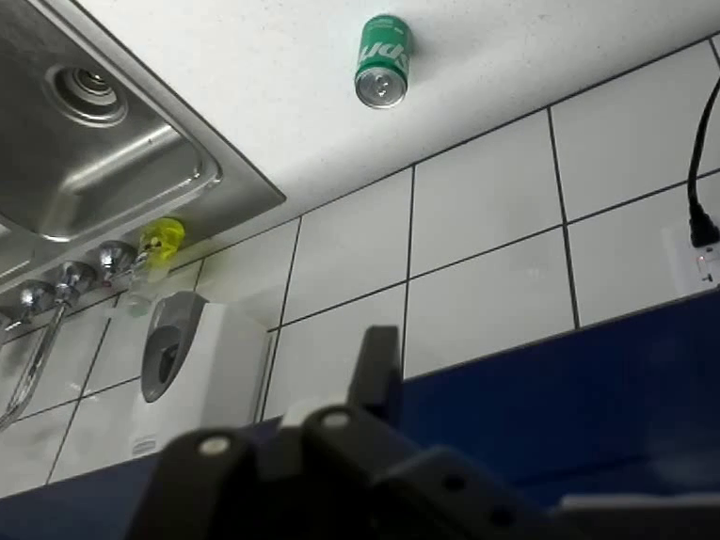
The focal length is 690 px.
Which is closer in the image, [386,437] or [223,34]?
[386,437]

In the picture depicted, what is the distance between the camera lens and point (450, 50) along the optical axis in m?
0.79

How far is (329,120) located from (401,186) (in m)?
0.13

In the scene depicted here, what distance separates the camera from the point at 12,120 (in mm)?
1075

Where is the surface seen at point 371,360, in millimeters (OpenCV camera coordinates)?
(2, 18, 139)

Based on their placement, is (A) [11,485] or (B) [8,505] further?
(A) [11,485]

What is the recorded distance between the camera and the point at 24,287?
48.05 inches

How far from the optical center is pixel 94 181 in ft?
3.67

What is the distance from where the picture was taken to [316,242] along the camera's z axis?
3.189ft

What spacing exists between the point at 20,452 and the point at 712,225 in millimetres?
1005

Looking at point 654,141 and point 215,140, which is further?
point 215,140

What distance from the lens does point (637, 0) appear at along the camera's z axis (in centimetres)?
71.5

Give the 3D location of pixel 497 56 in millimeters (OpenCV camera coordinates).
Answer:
(160, -248, 791)

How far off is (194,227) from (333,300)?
31.6 cm

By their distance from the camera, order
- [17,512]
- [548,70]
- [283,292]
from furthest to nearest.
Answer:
[283,292] → [548,70] → [17,512]

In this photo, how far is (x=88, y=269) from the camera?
1.18m

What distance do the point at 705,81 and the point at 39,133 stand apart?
915mm

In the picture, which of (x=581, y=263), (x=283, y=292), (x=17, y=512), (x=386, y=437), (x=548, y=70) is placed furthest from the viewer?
(x=283, y=292)

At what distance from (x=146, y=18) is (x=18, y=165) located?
0.43m

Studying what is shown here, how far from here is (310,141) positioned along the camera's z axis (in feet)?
3.05

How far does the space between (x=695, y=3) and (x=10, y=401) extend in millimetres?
1139

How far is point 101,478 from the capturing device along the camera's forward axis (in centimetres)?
34.2

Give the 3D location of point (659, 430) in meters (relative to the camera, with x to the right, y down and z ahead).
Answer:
(0.087, 0.047, 0.192)
